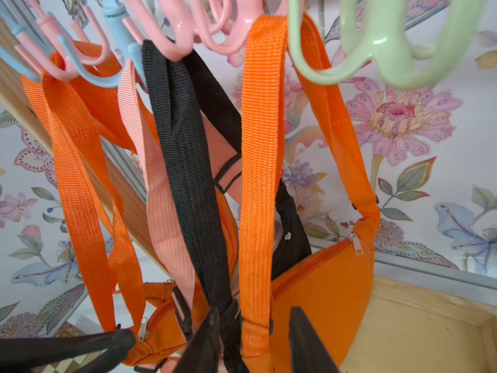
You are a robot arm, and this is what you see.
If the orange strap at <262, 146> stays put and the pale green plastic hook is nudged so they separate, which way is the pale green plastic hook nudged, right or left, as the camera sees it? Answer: right
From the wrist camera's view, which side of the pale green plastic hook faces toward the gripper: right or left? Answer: left
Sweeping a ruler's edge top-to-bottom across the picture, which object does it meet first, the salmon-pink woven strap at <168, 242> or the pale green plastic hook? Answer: the pale green plastic hook
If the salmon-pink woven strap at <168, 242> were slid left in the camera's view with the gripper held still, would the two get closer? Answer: no
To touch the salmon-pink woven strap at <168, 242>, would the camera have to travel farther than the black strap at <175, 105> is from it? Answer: yes
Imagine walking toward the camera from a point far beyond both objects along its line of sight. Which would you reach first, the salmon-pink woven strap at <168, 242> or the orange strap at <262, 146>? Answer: the salmon-pink woven strap
